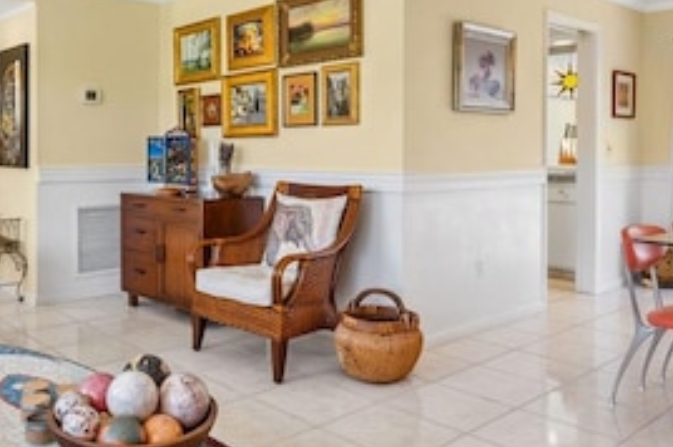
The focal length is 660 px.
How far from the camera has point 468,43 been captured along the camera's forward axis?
4.12 meters

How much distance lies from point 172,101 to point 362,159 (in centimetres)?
189

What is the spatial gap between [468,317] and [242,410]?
1.86 metres

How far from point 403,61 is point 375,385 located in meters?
1.72

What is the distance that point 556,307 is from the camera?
205 inches

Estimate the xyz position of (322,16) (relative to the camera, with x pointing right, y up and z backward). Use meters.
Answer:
(-0.11, 1.28, -4.00)

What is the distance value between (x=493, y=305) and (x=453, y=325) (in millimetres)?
446

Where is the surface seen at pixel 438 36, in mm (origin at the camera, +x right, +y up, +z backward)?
(547, 1096, -3931)

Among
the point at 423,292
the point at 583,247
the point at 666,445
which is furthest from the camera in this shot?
the point at 583,247

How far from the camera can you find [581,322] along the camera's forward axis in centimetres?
482

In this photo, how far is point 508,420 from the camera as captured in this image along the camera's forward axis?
3049mm

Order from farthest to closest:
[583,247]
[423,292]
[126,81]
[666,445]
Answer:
1. [583,247]
2. [126,81]
3. [423,292]
4. [666,445]

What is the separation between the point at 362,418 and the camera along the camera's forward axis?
2.96m

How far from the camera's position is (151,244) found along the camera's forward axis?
14.3ft

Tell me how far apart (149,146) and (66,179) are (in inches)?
26.3

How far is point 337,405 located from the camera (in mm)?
3070

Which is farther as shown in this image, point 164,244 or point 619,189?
point 619,189

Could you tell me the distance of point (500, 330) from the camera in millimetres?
4472

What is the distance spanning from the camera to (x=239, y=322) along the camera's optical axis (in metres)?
3.49

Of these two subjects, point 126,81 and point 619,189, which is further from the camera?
point 619,189

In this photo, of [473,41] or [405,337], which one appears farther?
[473,41]

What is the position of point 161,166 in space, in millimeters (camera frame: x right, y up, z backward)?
(-1307, 421, -4685)

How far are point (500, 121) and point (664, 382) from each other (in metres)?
1.71
